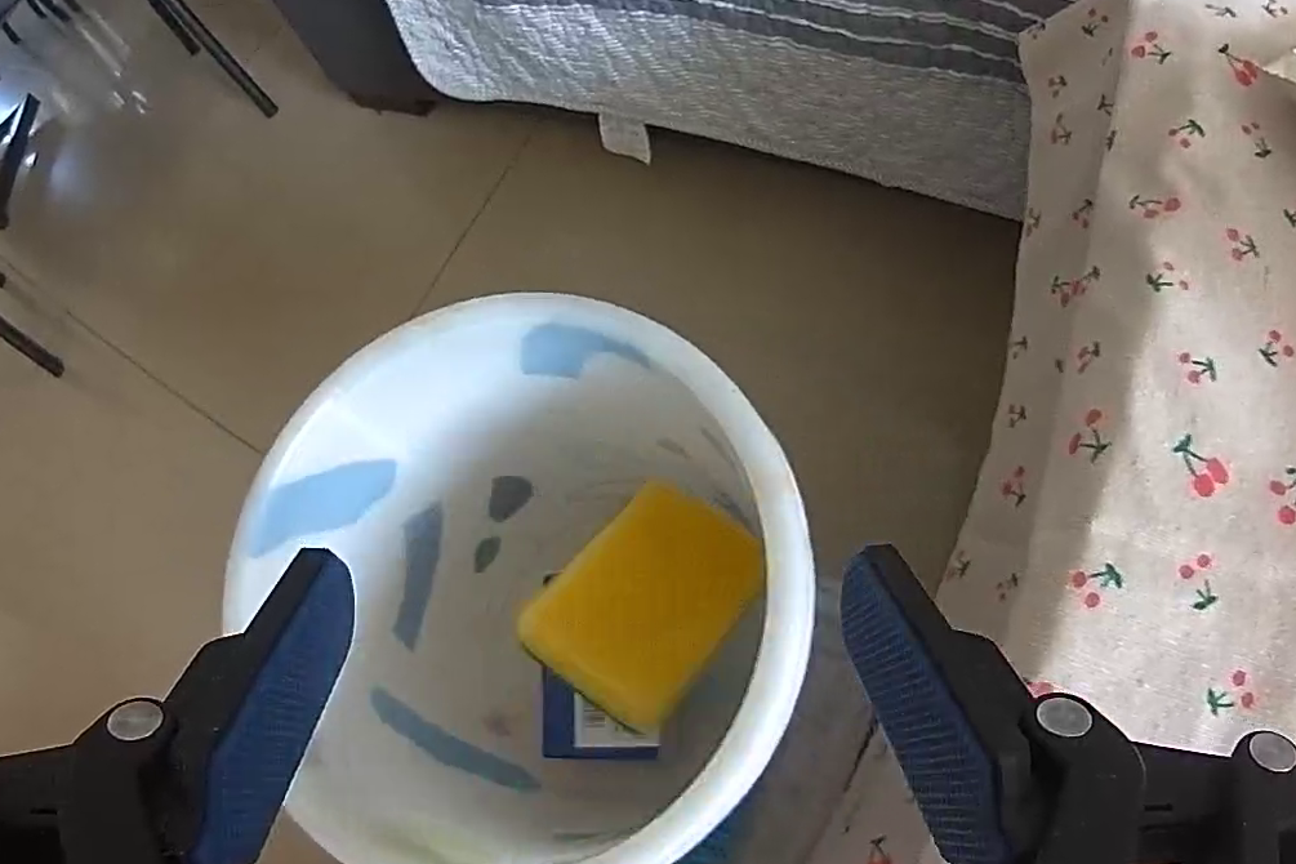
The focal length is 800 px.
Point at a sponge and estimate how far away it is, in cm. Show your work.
Position in the image: (633, 617)
Endpoints: (581, 549), (714, 649)
Span in the image = sqrt((714 - 581)**2 + (649 - 549)**2) = 166 px
Real span ~ 6.7 cm
Distance from the camera = focal length * real span / span in the image = 800 * 6.7 / 166 = 32.3 cm
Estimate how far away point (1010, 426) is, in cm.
29.8
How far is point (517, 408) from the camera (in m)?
0.284
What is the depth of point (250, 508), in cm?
24.3
